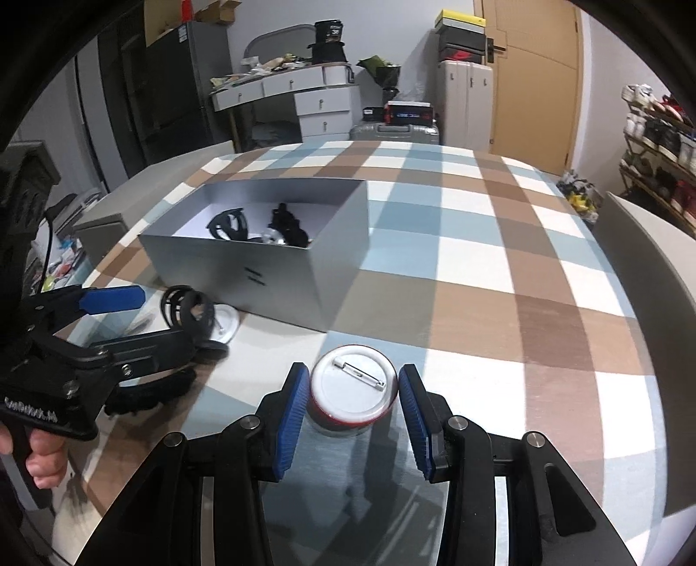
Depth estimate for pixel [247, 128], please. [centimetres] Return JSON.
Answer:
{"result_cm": 166.5}
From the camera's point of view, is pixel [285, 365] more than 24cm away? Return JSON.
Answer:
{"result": false}
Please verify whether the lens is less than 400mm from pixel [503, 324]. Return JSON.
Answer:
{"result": true}
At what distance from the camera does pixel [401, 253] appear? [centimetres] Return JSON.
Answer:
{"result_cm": 22.4}
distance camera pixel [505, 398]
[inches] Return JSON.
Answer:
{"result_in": 5.1}
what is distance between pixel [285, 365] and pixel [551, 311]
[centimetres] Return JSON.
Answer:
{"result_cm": 19.7}
